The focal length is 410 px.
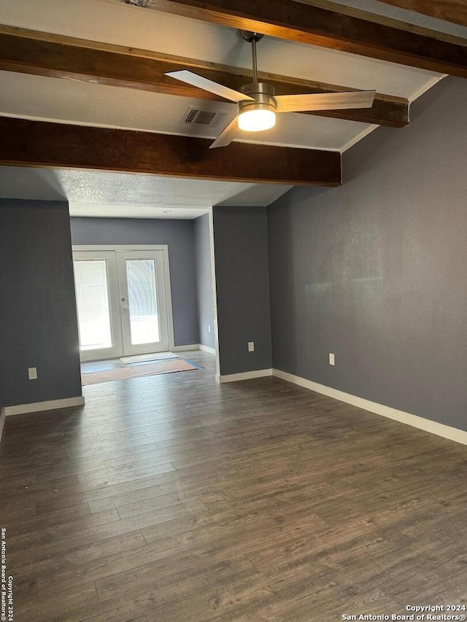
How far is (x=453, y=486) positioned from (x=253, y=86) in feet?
8.47

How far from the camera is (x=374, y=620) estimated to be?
1532 mm

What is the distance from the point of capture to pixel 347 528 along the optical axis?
2.10 m

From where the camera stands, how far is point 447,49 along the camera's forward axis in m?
2.44

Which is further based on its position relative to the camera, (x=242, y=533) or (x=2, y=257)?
(x=2, y=257)

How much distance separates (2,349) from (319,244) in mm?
3525

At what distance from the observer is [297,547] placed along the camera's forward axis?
1964 millimetres

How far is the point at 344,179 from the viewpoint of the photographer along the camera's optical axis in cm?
403

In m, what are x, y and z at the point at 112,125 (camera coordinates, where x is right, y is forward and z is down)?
(-0.93, 3.10, -1.42)

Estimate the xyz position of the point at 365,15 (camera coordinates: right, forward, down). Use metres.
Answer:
(0.70, 2.16, -1.57)

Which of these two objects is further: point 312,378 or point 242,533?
point 312,378

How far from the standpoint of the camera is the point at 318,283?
4520 mm

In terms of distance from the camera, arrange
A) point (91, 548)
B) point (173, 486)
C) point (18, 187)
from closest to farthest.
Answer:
point (91, 548), point (173, 486), point (18, 187)

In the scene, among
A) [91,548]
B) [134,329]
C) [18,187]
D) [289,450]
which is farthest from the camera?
[134,329]

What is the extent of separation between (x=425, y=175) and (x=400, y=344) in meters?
1.40

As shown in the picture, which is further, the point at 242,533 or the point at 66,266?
the point at 66,266

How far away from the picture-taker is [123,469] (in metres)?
2.88

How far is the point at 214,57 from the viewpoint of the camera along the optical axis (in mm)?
2500

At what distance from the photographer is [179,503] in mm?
2410

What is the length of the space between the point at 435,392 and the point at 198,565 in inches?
90.0

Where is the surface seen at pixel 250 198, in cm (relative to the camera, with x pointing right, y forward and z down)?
(21, 496, -137)

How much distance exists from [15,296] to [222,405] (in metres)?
2.45

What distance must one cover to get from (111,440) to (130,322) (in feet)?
13.6
